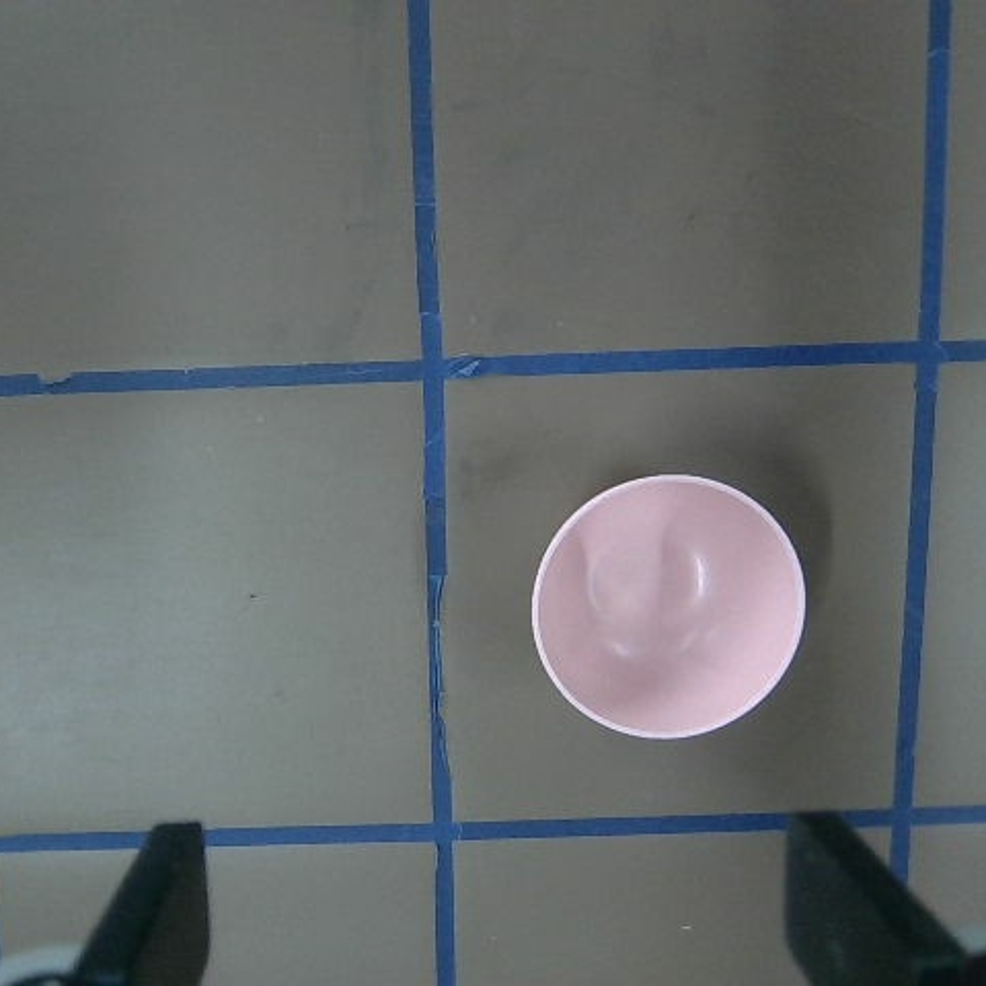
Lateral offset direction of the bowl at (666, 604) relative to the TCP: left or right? Right
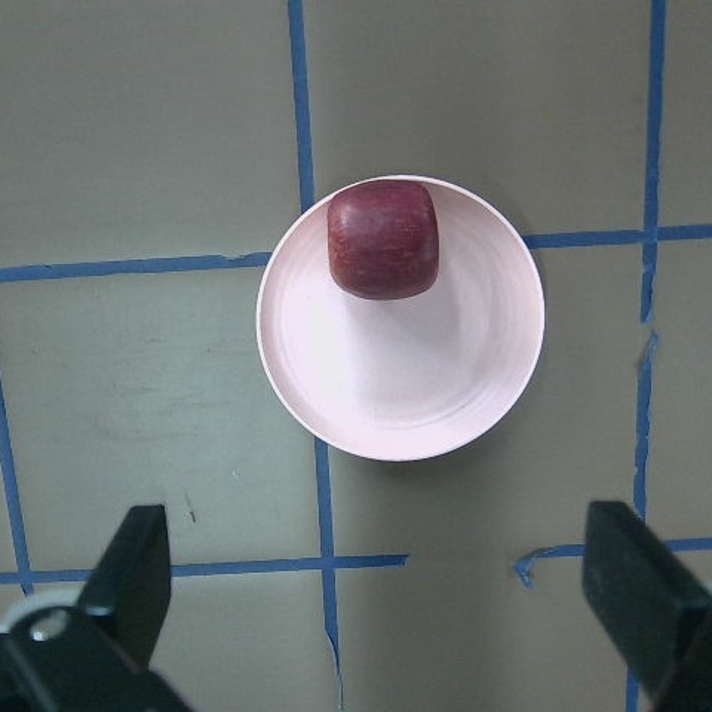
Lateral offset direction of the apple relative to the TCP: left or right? Right
